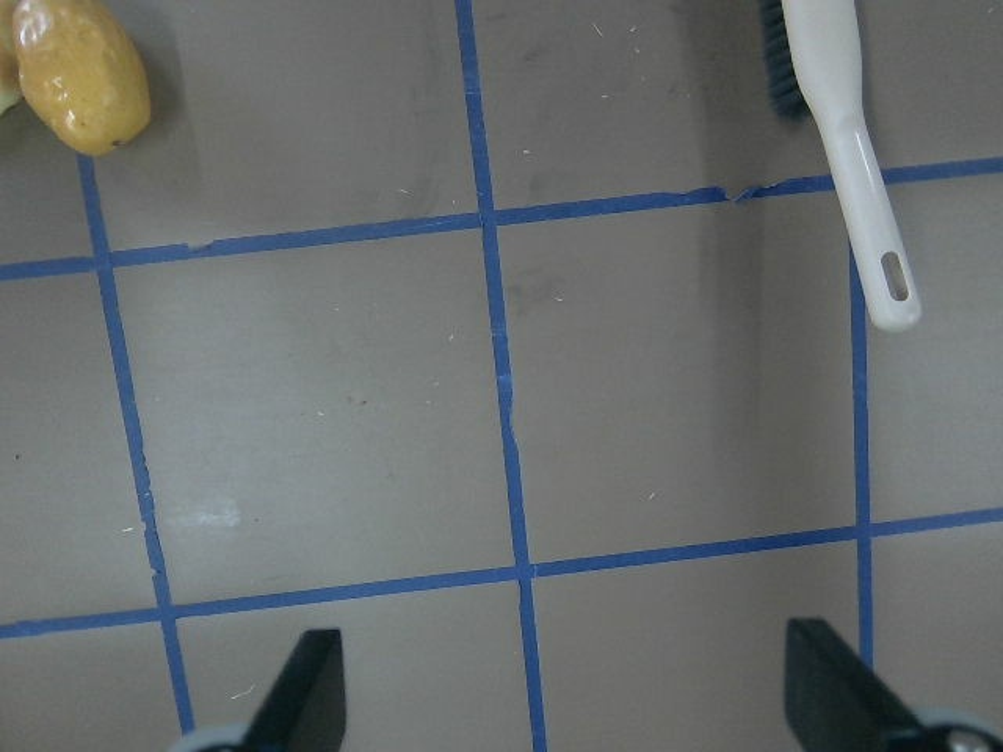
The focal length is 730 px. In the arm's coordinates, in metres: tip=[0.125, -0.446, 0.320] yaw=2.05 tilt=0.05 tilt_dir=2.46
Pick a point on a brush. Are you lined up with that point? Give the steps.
Brush: pixel (809, 35)
Where the gripper would land: (506, 423)
Error right in the image ≈ 0.172 m
Error up in the image ≈ 0.224 m
Image right, in the arm's axes = (cos(yaw), sin(yaw)) = (cos(2.05), sin(2.05)) = (-0.461, 0.887)
Image up, in the arm's axes = (-sin(yaw), cos(yaw)) = (-0.887, -0.461)
Move = error right × image right + error up × image up = 0.172 × (-0.461, 0.887) + 0.224 × (-0.887, -0.461) = (-0.278, 0.049) m
New position = tip + move = (0.125, -0.446) + (-0.278, 0.049) = (-0.153, -0.397) m
Length of the move = √((-0.278)² + 0.049²) = 0.282 m
Lined up (within 0.02 m)? 0.282 ≥ 0.02, so no
